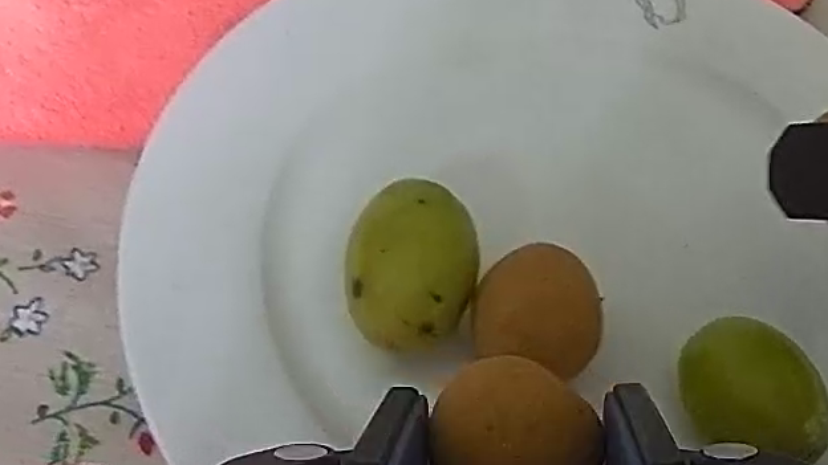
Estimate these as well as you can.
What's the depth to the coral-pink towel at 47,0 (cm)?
23.9 centimeters or so.
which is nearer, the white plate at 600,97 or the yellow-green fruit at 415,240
The yellow-green fruit is closer to the camera.
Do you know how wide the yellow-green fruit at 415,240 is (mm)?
Somewhere near 27 millimeters.
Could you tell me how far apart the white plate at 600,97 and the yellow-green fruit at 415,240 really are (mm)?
85 millimeters or so.
